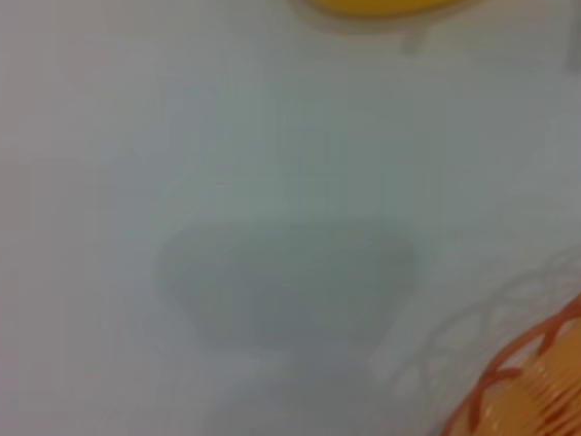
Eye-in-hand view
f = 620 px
Seen from the camera, the point at 412,76 lies at a depth of 31cm.
Along the camera's viewing axis, the point at 546,283 is 25cm out.
Measured from the camera, the point at 458,180 is 28cm away.
The segment joining the point at 325,395 and the point at 546,283 has a length of 10cm.
The point at 370,410 has a depth from the camera of 24cm.
The distance from the camera to the point at 325,395 is 25cm.
The nearer to the camera, of the point at 445,421 and the point at 9,139, is the point at 445,421.
The real-world distance between the point at 445,421 and the point at 458,180 is approximately 10cm.
